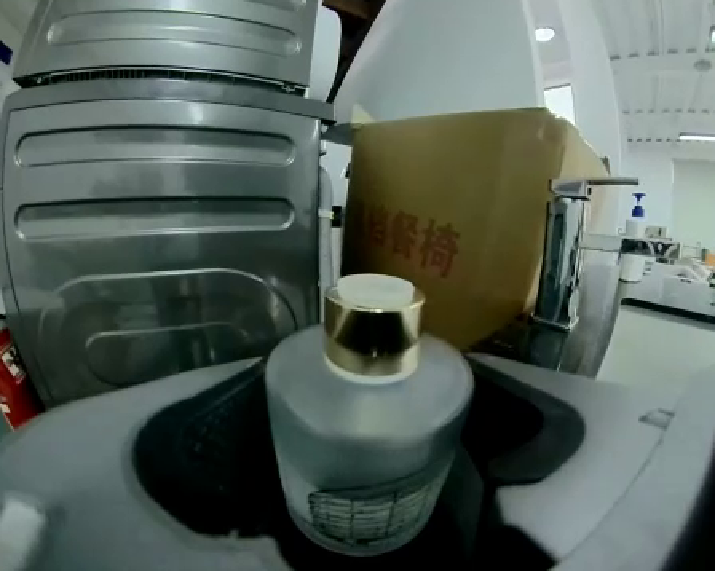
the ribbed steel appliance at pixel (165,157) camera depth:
23 cm
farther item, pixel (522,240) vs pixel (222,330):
pixel (222,330)
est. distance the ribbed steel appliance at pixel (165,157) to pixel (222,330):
26 cm
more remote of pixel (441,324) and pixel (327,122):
pixel (441,324)
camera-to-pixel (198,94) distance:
22 cm
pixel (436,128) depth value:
35 cm
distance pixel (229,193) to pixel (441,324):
41 cm
